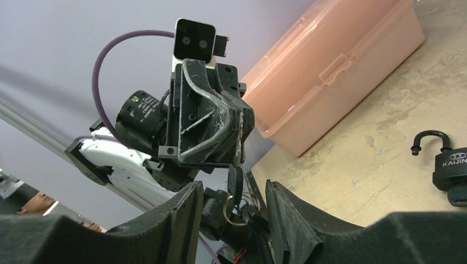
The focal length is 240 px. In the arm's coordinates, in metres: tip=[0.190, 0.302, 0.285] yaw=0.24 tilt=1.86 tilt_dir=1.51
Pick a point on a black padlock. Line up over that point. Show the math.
Black padlock: pixel (450, 174)
Going straight down, the gripper lands at: (234, 177)
Offset right in the picture ≈ 0.131 m
Offset up in the picture ≈ 0.118 m
Picture right, in the arm's axes = (cos(yaw), sin(yaw)) = (cos(0.24), sin(0.24)) = (0.971, 0.238)
Picture up, in the arm's axes = (-sin(yaw), cos(yaw)) = (-0.238, 0.971)
Move = offset right · picture right + offset up · picture up = 0.131 · (0.971, 0.238) + 0.118 · (-0.238, 0.971) = (0.099, 0.146) m
Target = tip + move = (0.190, 0.302) + (0.099, 0.146) = (0.289, 0.448) m
Distance to move = √(0.099² + 0.146²) = 0.176 m
Already lined up (within 0.02 m)? 0.176 ≥ 0.02, so no
